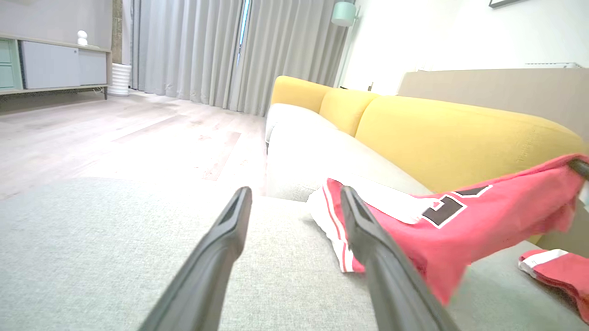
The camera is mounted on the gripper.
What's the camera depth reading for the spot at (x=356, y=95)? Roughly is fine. 1.8 m
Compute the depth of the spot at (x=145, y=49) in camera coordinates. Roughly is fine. 3.0 m
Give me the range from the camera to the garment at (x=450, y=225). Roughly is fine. 0.2 m
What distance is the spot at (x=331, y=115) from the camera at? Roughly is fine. 2.2 m
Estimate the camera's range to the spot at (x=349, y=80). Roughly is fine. 2.9 m
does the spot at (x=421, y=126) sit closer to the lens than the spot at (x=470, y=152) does No
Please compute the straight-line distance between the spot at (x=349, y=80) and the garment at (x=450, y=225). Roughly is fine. 3.0 m
